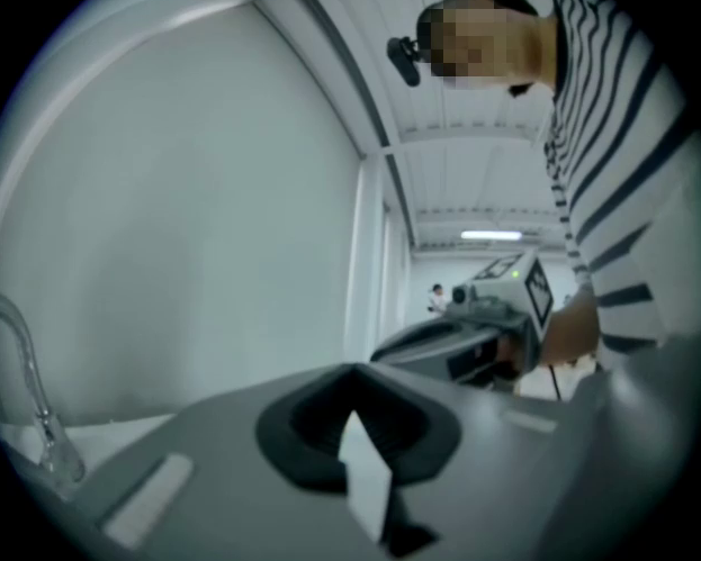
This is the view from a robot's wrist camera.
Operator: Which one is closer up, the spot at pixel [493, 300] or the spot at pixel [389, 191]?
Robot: spot at pixel [493, 300]
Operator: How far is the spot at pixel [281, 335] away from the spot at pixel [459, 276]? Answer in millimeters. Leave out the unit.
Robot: 4314
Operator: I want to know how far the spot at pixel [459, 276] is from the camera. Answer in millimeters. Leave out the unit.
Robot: 3766
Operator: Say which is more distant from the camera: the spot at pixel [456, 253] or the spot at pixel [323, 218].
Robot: spot at pixel [456, 253]
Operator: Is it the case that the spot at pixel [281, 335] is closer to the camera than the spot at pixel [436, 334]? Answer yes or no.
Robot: No.
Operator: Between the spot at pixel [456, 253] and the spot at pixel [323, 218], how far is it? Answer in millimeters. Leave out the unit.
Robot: 3733
